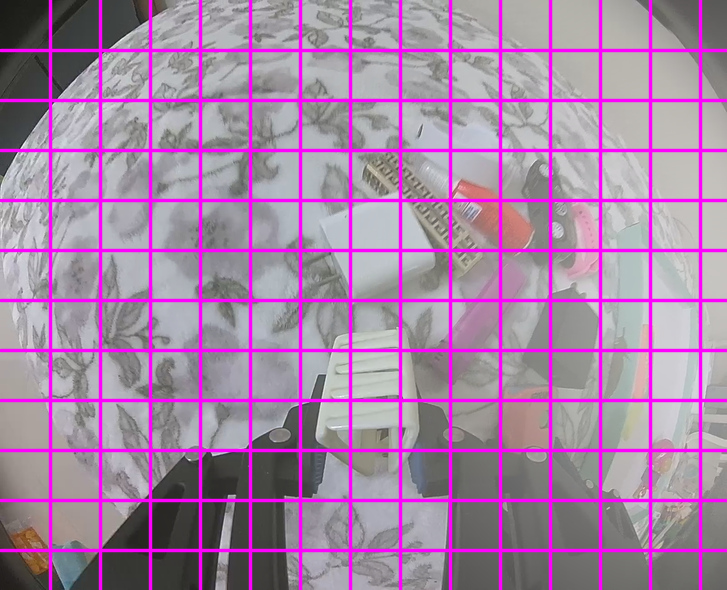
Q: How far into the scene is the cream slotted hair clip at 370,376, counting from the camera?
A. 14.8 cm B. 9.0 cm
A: B
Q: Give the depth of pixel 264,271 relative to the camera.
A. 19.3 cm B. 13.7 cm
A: B
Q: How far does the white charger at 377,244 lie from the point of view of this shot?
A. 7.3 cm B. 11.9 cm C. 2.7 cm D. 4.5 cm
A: B
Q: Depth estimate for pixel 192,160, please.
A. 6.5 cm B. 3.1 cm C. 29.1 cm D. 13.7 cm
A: D
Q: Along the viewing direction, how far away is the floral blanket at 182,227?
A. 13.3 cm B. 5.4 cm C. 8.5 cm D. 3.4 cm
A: A
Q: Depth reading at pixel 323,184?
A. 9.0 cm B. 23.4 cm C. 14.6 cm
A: C
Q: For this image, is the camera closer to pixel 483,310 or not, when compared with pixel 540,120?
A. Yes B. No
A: A
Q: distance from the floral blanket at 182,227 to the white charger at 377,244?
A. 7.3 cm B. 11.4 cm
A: B
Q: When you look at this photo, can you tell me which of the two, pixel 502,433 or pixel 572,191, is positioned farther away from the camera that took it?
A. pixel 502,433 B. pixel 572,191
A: B
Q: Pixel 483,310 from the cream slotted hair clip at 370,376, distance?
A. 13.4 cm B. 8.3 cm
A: B
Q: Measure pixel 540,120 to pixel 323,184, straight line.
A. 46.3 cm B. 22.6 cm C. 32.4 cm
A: B
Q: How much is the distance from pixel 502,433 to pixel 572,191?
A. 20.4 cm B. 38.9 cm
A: A
